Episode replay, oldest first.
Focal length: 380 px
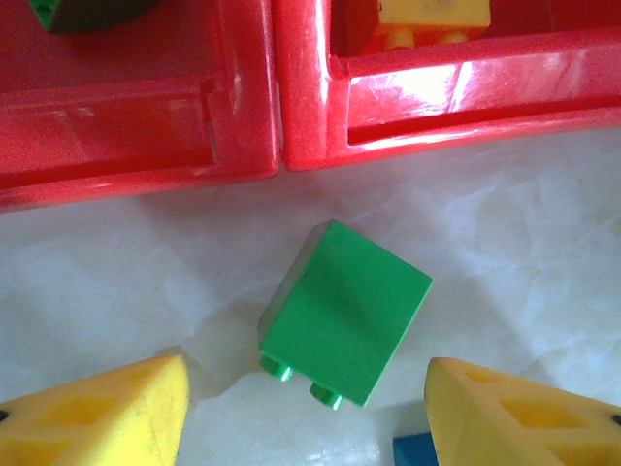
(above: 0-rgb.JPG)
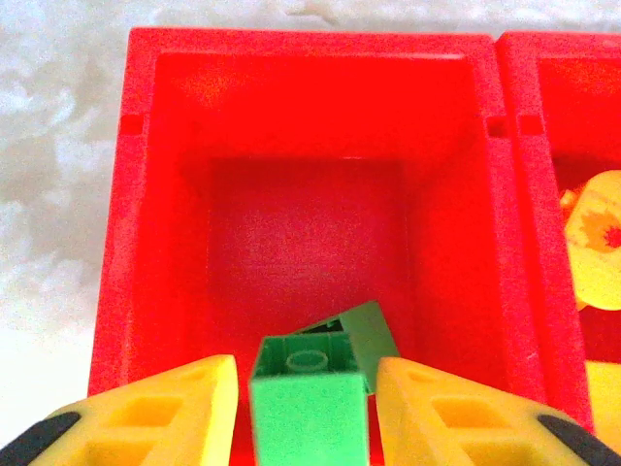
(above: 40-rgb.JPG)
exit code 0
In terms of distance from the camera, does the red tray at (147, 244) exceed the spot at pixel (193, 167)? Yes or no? no
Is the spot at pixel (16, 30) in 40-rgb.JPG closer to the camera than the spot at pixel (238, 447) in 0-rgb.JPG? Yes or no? no
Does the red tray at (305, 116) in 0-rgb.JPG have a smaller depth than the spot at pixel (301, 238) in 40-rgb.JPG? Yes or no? yes
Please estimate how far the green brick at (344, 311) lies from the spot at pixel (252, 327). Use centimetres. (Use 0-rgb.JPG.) around 4.1cm
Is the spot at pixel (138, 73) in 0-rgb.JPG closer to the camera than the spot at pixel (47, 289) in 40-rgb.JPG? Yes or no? yes
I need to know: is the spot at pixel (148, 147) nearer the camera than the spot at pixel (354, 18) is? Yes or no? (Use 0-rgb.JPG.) yes
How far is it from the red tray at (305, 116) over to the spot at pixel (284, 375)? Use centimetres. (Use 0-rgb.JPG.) around 6.4cm
